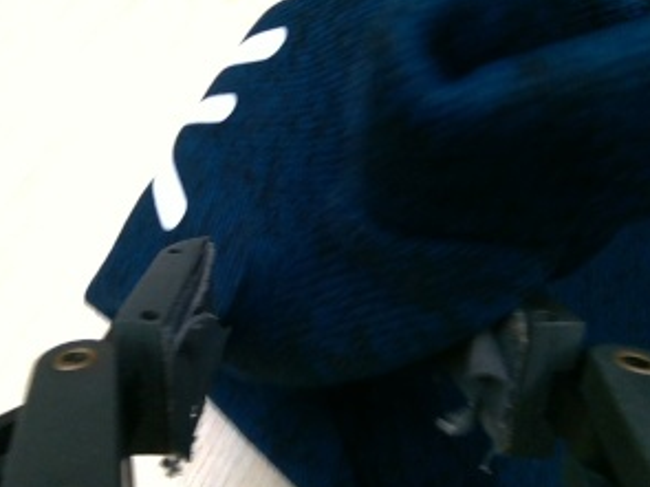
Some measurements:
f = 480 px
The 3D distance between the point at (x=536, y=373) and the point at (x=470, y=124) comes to 4 centimeters.
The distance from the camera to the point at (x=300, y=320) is 9 centimeters.
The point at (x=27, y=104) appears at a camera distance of 21 centimeters.
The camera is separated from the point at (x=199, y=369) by 8 centimeters.
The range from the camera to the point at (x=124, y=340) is 7 centimeters.
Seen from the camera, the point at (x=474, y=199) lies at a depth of 7 centimeters.
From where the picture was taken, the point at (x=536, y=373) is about 8 centimeters away.
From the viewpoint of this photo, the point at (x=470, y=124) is 7 centimeters away.
